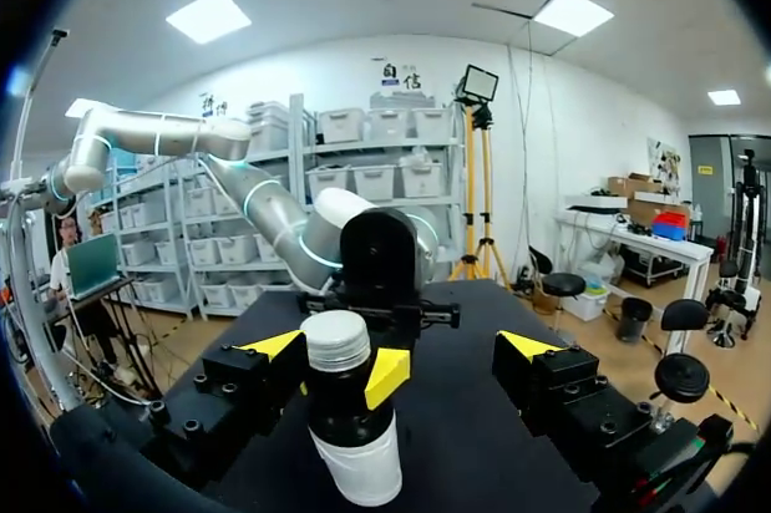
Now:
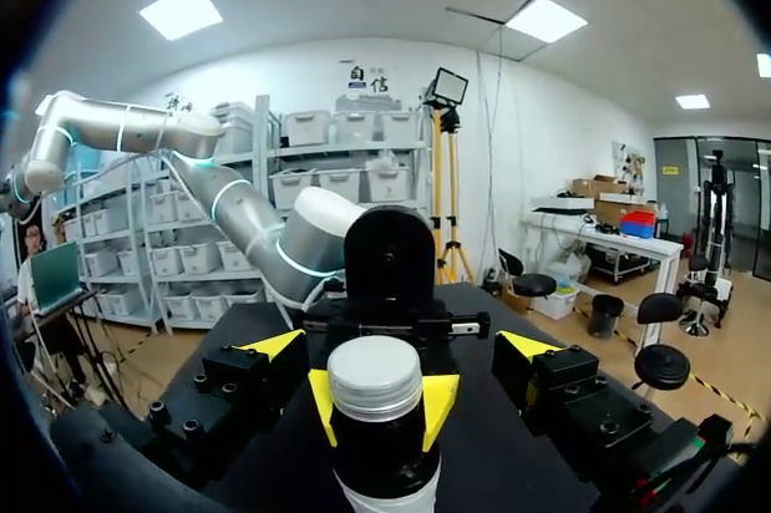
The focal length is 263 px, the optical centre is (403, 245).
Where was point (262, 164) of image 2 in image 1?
[298, 161]
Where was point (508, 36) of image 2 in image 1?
[537, 31]
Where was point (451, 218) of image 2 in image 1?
[484, 215]
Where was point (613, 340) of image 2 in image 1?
[640, 346]
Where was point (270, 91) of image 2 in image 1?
[304, 90]
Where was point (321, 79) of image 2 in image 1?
[355, 76]
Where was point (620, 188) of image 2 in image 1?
[655, 187]
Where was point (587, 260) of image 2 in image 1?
[620, 261]
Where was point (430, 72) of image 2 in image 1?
[460, 69]
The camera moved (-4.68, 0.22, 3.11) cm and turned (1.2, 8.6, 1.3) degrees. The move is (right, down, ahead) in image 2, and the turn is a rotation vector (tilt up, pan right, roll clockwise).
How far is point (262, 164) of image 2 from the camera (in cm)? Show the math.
In image 1: (298, 161)
Lens distortion: too large to triangulate
Depth by eye ≈ 149.5 cm
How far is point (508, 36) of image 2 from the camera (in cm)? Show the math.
In image 1: (537, 31)
Lens distortion: too large to triangulate
Depth by eye ≈ 174.2 cm
